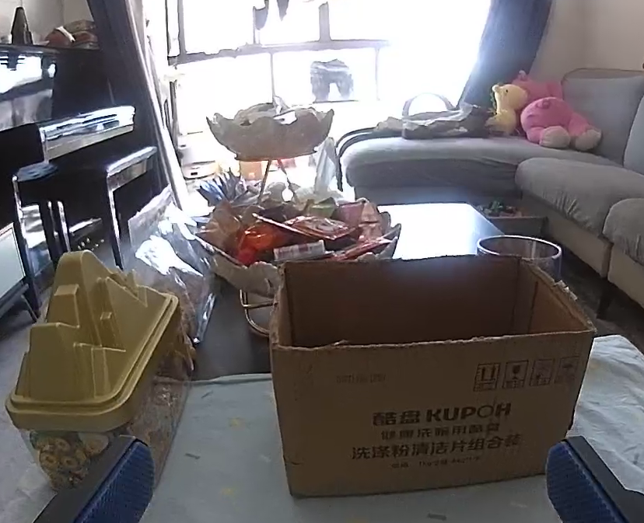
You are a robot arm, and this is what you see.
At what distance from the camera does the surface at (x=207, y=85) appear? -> 4.1 m.
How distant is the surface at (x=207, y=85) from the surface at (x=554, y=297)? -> 4.2 m.
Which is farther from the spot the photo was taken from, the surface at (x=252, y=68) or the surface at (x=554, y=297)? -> The surface at (x=252, y=68).
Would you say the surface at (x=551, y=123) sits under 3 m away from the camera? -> Yes.
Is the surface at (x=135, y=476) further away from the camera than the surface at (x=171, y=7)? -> No.
